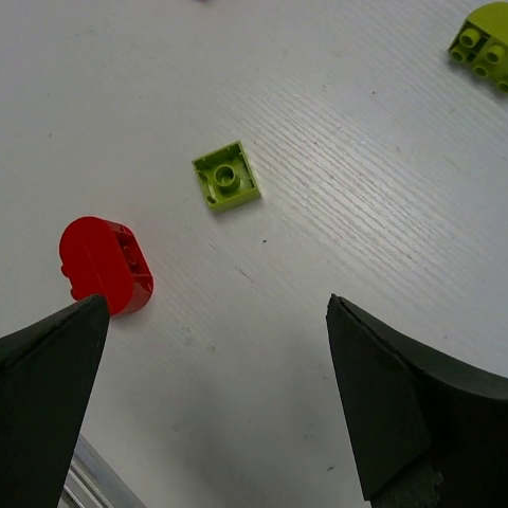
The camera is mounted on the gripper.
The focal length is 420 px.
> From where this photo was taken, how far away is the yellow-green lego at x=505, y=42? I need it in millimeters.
About 212mm.
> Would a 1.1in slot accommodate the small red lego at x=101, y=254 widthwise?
No.
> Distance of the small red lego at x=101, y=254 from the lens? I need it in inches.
About 9.8in.
